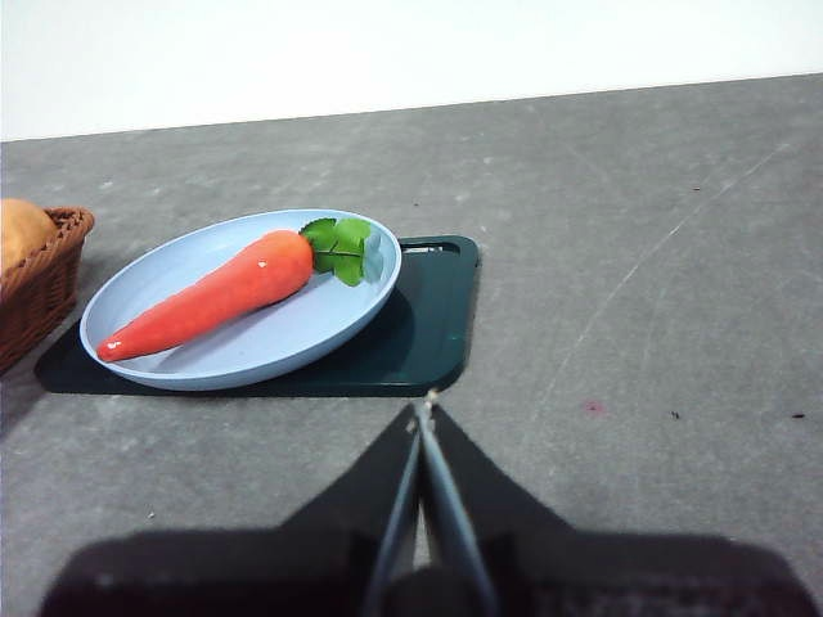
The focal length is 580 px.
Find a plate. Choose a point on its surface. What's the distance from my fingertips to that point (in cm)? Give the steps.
Where the fingertips would meet: pixel (426, 445), depth ≈ 12.3 cm
Plate: pixel (280, 337), depth ≈ 35.2 cm
Forward = object depth − fingertip depth = 35.2 − 12.3 = 22.9 cm
Right of the fingertips ≈ -8.7 cm
Down from the fingertips ≈ -1.1 cm
Total distance = √(forward² + right² + down²) = √(22.9² + (-8.7)² + (-1.1)²) = 24.5 cm
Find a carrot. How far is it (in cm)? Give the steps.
Position in the image: (273, 266)
Opposite edges: (117, 361), (310, 245)
Size in pixels = √((310 − 117)² + (361 − 245)²) = 225 px
True size ≈ 13.1 cm
Depth = focal length × true size / size in pixels = 580 × 13.1 / 225 = 33.8 cm
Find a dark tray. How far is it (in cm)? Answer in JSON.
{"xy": [409, 352], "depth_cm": 33.0}
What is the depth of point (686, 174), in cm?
48.2
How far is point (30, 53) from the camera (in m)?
0.762
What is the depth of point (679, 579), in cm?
5.3
